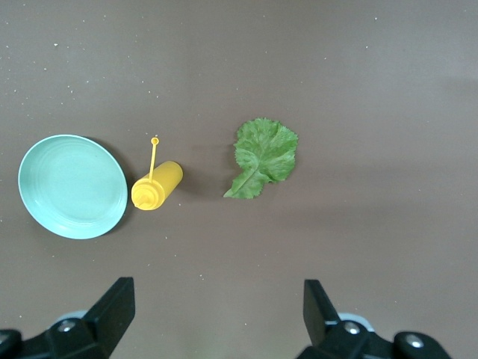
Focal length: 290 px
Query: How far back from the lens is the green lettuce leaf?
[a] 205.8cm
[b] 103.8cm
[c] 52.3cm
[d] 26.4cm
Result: [c] 52.3cm
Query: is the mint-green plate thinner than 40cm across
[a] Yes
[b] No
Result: [a] Yes
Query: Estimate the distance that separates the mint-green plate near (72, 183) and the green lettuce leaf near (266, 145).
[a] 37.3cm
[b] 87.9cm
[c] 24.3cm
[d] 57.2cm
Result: [a] 37.3cm
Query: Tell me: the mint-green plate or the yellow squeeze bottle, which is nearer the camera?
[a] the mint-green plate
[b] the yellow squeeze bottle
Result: [b] the yellow squeeze bottle
